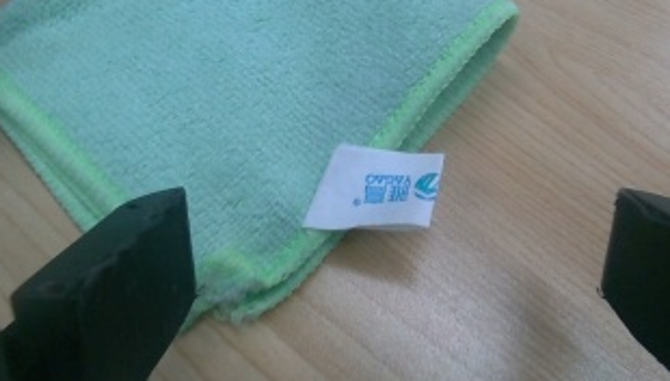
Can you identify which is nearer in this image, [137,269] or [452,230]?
[137,269]

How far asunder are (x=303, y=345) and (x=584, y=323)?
0.068 meters

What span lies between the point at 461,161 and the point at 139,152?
0.088 meters

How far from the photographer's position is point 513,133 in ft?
0.451

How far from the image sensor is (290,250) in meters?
0.119

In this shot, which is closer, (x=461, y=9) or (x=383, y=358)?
(x=383, y=358)

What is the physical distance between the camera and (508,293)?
116 millimetres

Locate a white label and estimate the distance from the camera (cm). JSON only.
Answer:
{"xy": [374, 187], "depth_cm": 11.6}

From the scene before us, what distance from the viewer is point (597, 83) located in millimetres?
144

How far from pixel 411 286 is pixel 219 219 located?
5.1 cm

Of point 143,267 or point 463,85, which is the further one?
point 463,85

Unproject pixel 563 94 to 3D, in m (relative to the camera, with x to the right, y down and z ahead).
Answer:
(0.072, -0.030, 0.143)

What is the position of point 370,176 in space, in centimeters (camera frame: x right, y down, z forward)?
(0.9, -0.4, 11.7)

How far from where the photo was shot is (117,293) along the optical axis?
6.6 cm

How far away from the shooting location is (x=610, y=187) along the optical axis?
0.128m

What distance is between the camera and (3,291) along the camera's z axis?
0.412ft

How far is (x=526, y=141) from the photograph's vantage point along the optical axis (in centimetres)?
13.6

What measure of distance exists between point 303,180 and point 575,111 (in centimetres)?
8.6
